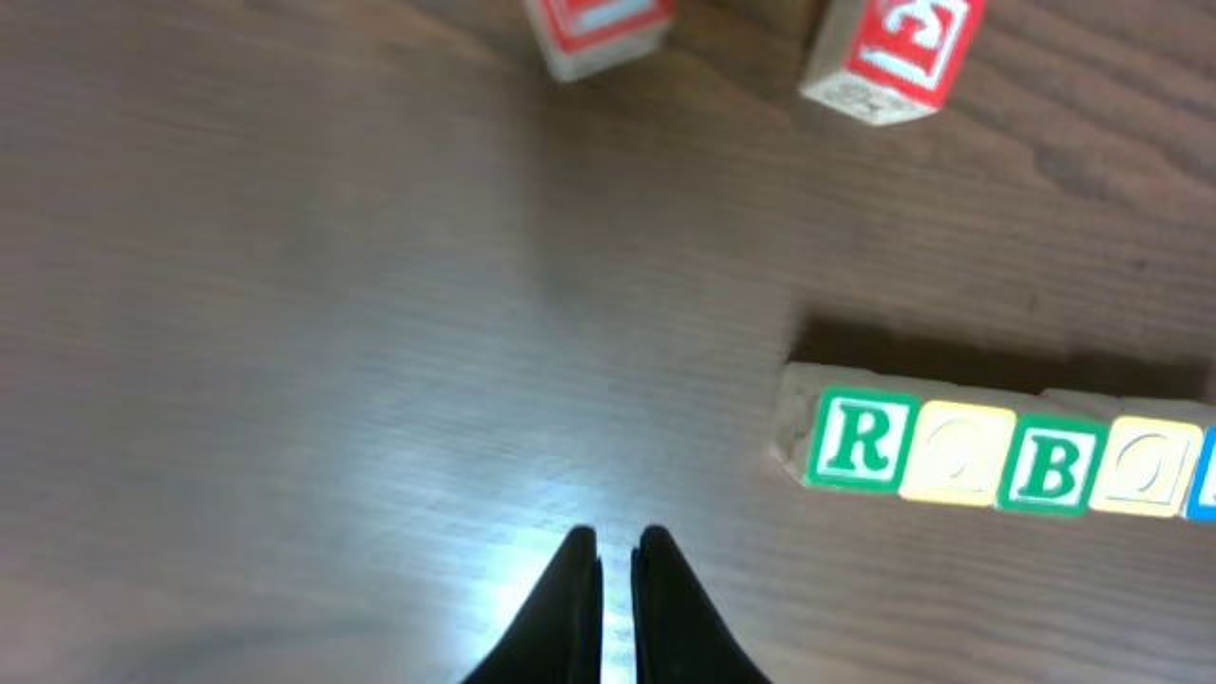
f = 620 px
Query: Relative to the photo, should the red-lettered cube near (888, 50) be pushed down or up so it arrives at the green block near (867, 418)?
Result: Down
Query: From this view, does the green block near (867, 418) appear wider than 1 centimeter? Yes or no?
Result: Yes
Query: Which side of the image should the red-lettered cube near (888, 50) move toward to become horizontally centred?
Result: Left
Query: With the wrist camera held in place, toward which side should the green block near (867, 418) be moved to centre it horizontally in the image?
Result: Left
